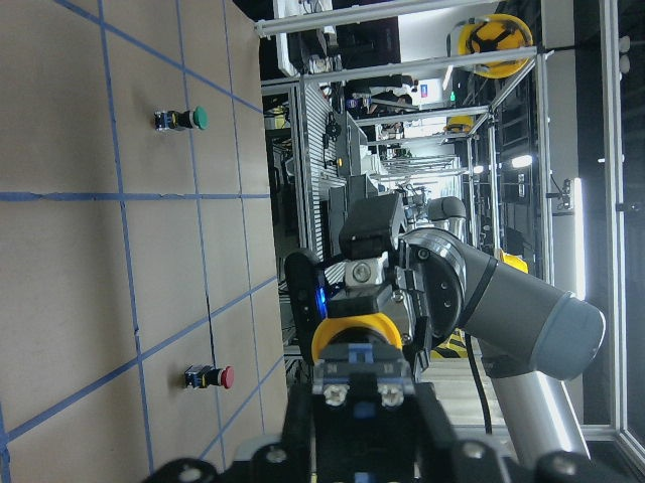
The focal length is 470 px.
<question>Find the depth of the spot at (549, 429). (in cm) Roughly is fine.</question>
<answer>48 centimetres.</answer>
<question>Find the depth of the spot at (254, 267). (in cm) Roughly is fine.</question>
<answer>120 centimetres.</answer>
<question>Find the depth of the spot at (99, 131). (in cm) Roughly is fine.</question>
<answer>63 centimetres.</answer>
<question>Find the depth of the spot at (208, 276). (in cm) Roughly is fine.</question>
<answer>93 centimetres.</answer>
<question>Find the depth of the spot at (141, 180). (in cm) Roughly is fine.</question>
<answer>72 centimetres.</answer>
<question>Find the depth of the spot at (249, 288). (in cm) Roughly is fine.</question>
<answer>115 centimetres.</answer>
